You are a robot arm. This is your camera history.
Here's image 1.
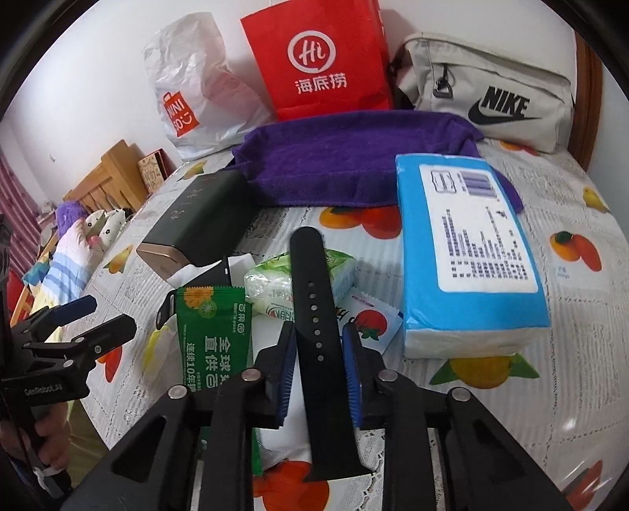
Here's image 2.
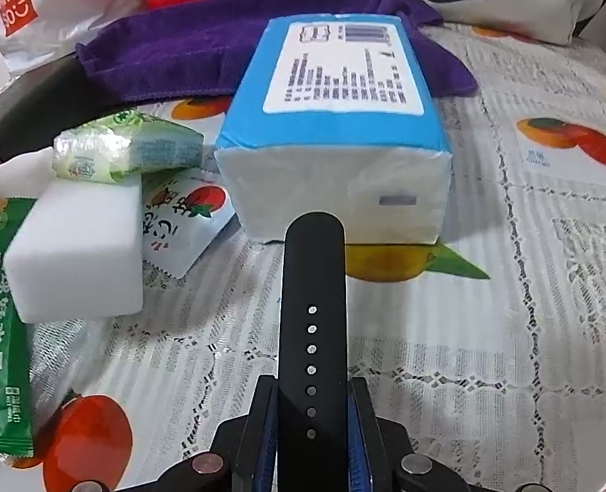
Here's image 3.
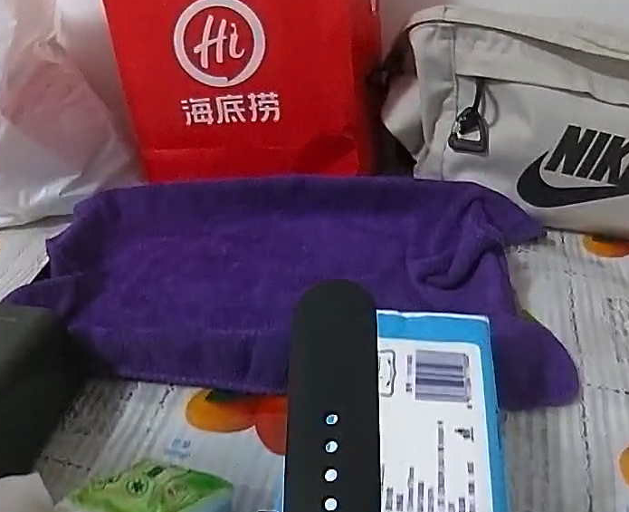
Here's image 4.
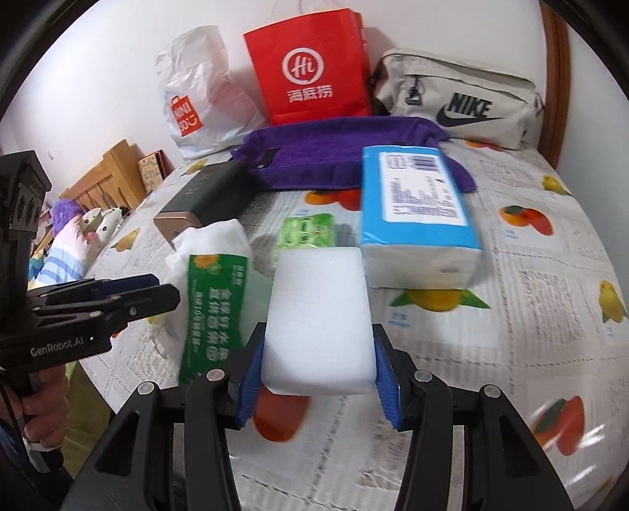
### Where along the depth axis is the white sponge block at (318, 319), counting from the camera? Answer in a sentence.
The depth at the white sponge block at (318, 319) is 111 mm.

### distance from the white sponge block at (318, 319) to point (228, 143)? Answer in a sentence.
The distance of the white sponge block at (318, 319) from point (228, 143) is about 530 mm.

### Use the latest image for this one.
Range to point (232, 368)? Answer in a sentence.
The camera is separated from point (232, 368) by 80 mm.

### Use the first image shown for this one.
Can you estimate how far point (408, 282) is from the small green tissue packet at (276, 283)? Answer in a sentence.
A straight line from the small green tissue packet at (276, 283) to point (408, 282) would be 73 mm long.

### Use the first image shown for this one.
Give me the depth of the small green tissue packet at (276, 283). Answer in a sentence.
The estimated depth of the small green tissue packet at (276, 283) from the camera is 136 mm.

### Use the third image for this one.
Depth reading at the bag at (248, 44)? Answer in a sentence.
The bag at (248, 44) is at a depth of 458 mm.

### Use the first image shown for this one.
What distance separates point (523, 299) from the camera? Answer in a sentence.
Point (523, 299) has a depth from the camera of 92 mm.

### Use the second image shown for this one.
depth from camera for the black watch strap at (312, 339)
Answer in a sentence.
The black watch strap at (312, 339) lies at roughly 115 mm from the camera.

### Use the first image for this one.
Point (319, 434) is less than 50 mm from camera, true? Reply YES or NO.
NO.

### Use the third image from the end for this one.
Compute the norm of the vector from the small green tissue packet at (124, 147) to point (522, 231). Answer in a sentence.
The distance from the small green tissue packet at (124, 147) to point (522, 231) is 192 mm.

